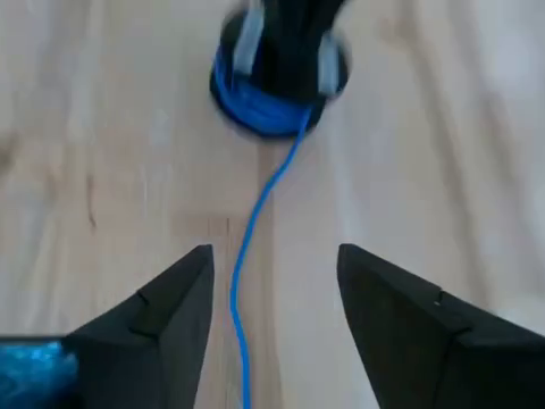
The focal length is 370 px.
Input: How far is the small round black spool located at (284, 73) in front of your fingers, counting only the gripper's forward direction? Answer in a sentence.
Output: For the fingertips to be even with the small round black spool located at (284, 73), the arm must advance 8.9 cm.
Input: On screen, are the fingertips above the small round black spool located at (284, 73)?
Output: No.
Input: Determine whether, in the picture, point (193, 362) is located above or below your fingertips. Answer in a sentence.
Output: Point (193, 362) appears below the fingertips in the picture.
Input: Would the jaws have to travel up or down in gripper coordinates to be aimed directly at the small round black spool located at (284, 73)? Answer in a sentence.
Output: To aim directly at the small round black spool located at (284, 73), the end effector must shift, in its own frame, up.
